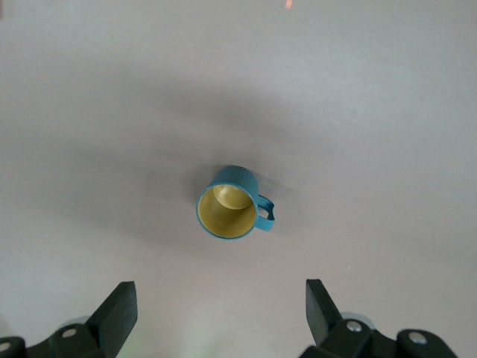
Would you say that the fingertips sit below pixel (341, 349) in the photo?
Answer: no
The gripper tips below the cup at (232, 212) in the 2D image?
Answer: yes
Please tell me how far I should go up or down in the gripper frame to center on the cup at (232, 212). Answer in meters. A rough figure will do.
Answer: down by 0.03 m
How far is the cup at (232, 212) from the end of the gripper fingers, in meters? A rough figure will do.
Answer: 0.30 m
